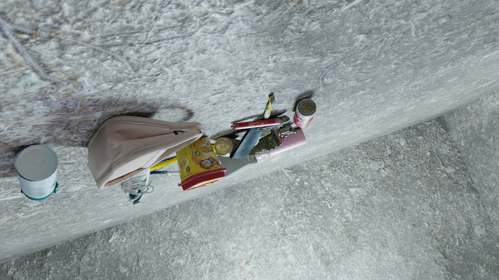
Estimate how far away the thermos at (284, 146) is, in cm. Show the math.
Opposite edges: (255, 155), (305, 137)
Real size across the line of sight ≈ 19.9 cm
Size in the image = √((305 − 255)² + (155 − 137)²) = 53 px
Focal length ≈ 360 px
Depth = focal length × real size ÷ size in the image = 360 × 19.9 ÷ 53 = 135.2 cm
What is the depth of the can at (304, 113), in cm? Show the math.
Opposite edges: (309, 98), (299, 127)
Real size across the line of sight ≈ 8.4 cm
Size in the image = √((309 − 299)² + (127 − 98)²) = 31 px
Depth = focal length × real size ÷ size in the image = 360 × 8.4 ÷ 31 = 97.5 cm
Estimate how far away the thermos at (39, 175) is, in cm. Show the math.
Opposite edges: (36, 144), (36, 200)
Real size across the line of sight ≈ 11.1 cm
Size in the image = 200 − 144 = 56 px
Depth = focal length × real size ÷ size in the image = 360 × 11.1 ÷ 56 = 71.4 cm
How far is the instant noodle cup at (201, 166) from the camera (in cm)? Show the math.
Opposite edges: (178, 185), (220, 162)
Real size across the line of sight ≈ 13.3 cm
Size in the image = √((220 − 178)² + (185 − 162)²) = 48 px
Depth = focal length × real size ÷ size in the image = 360 × 13.3 ÷ 48 = 99.8 cm
